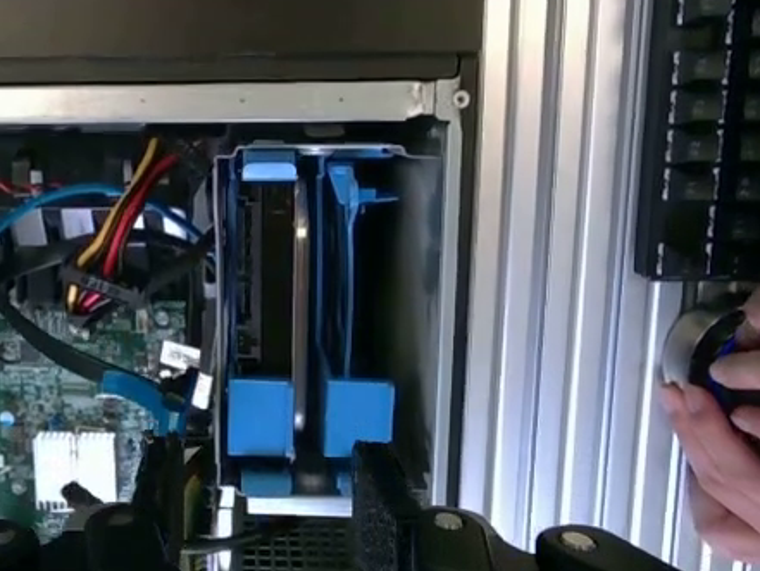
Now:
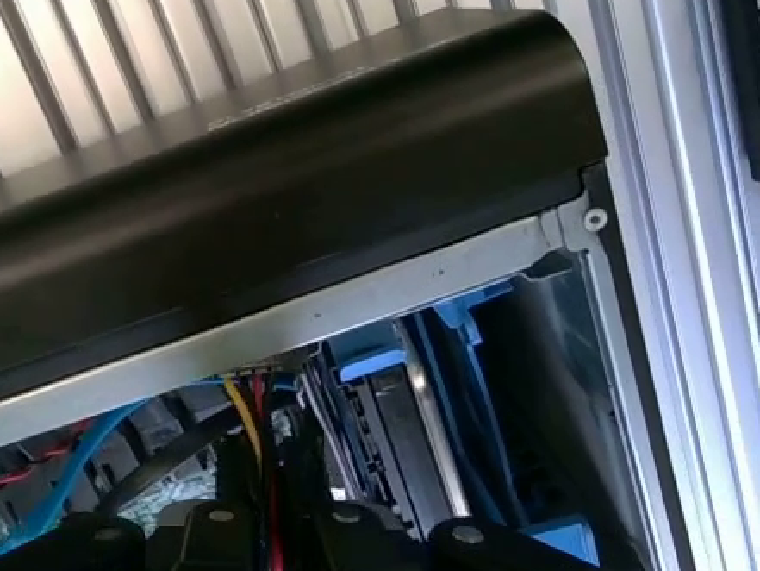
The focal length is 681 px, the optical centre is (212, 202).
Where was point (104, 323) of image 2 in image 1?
[87, 50]
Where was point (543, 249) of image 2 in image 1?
[418, 109]
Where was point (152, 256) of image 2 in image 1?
[141, 12]
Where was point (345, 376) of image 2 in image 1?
[245, 177]
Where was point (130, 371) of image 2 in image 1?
[91, 96]
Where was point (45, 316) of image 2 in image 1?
[48, 29]
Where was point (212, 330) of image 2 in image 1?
[163, 85]
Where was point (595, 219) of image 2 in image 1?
[461, 99]
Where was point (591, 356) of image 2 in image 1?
[436, 242]
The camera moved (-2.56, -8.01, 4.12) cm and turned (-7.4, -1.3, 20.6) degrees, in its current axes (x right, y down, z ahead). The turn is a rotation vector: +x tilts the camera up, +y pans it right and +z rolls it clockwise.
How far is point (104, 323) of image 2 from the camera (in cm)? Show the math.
In image 1: (87, 50)
Lens distortion: small
With the camera's turn undone = (87, 50) rotated by (7.4, 1.3, -20.6) degrees = (36, 11)
Disparity in y = 11 - 323 = -312 px
Pixels from centre = 11 - 202 = -191 px
Depth = (focal length * move down - pixels from centre * move ahead) / disparity = (681 * (-8.01) - (-191) * 4.12) / (-312) = (-5454.81 - (-786.92)) / (-312) = -4667.89 / (-312) = 15.0 cm
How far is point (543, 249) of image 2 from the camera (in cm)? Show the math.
In image 1: (418, 109)
Lens distortion: small
With the camera's turn undone = (418, 109) rotated by (7.4, 1.3, -20.6) degrees = (378, -55)
Disparity in y = -55 - 249 = -304 px
Pixels from centre = -55 - 202 = -257 px
Depth = (focal length * move down - pixels from centre * move ahead) / disparity = (681 * (-8.01) - (-257) * 4.12) / (-304) = (-5454.81 - (-1058.84)) / (-304) = -4395.97 / (-304) = 14.5 cm
